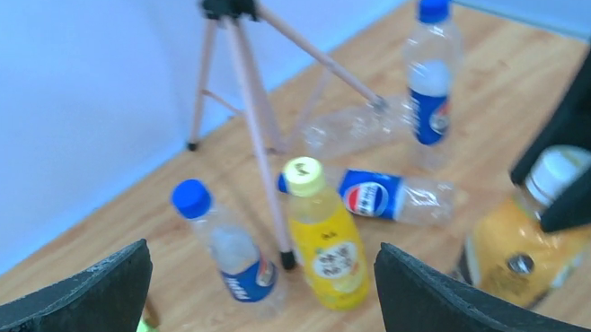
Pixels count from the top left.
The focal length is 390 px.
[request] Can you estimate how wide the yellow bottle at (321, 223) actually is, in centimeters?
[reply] 5.8 centimeters
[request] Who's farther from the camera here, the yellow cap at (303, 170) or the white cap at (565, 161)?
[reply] the yellow cap
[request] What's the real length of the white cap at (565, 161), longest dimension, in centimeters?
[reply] 3.3 centimeters
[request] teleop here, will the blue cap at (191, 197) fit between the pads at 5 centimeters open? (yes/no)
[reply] yes
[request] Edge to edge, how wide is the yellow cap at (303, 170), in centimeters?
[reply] 2.9 centimeters
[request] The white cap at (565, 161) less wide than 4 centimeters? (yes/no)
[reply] yes
